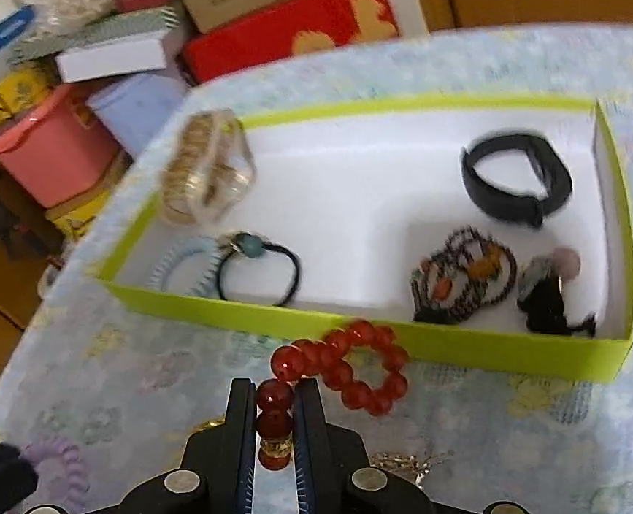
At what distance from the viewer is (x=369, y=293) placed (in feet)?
0.716

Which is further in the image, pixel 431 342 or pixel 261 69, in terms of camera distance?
pixel 261 69

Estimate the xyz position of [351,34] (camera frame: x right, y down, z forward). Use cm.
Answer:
(7.4, -42.0, 77.7)

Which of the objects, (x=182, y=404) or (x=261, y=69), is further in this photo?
(x=261, y=69)

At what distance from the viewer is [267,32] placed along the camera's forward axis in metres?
0.752

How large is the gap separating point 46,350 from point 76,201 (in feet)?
2.181

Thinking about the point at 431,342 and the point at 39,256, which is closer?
the point at 431,342

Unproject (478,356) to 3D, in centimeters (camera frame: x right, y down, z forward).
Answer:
(6.4, 3.8, 16.5)

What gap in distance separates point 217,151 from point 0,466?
9.09 inches

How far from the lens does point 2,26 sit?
675 mm

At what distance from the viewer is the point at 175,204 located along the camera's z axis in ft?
0.892

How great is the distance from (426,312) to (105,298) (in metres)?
0.223

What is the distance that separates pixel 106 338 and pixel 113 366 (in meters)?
0.027

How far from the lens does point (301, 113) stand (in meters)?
0.298

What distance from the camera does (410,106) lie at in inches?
10.33

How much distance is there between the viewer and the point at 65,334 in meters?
0.283

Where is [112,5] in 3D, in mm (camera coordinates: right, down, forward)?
(-344, -452, 644)

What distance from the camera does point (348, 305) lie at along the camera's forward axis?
8.58 inches

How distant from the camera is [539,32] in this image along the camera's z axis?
332 millimetres

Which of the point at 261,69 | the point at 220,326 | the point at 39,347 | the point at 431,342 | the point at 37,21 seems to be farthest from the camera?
the point at 37,21

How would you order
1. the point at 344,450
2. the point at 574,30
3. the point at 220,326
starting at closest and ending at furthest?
the point at 344,450 < the point at 220,326 < the point at 574,30

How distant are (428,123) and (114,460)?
26.4cm

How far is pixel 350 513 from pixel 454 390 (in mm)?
112
